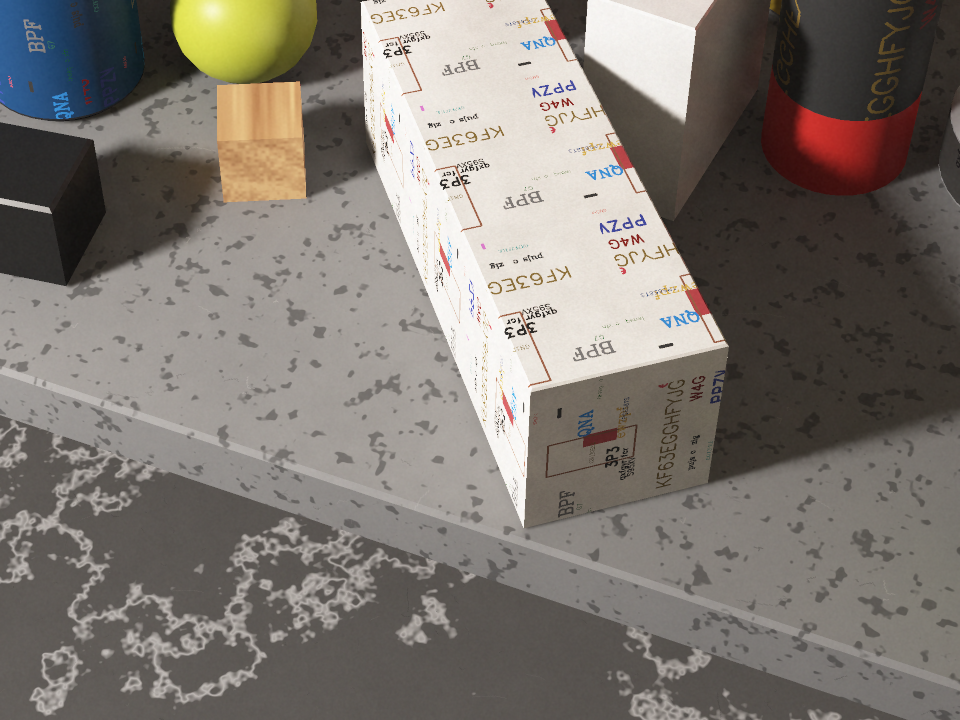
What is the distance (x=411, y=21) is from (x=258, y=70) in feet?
0.295

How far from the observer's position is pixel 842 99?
78.7 centimetres

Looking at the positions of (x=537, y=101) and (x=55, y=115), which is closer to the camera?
(x=537, y=101)

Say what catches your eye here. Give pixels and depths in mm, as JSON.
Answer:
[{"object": "box", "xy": [541, 255], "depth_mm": 697}]

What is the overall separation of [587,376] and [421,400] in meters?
0.106

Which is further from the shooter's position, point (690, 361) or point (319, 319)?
point (319, 319)

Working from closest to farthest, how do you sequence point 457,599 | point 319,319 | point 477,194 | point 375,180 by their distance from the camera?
point 477,194, point 319,319, point 375,180, point 457,599

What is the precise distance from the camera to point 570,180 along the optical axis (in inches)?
28.39

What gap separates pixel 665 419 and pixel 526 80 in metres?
0.147

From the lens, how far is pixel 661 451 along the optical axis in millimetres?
703

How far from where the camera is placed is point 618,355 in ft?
2.188

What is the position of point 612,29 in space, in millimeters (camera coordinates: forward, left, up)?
(758, -49, 122)

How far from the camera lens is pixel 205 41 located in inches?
32.69

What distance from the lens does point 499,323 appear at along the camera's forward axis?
678 mm

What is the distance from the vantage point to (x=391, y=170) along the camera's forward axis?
80.1cm

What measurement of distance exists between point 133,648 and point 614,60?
3.638 ft

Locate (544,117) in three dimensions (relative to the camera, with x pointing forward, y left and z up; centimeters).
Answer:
(74.3, -2.3, 8.8)

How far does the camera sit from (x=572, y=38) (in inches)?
34.93
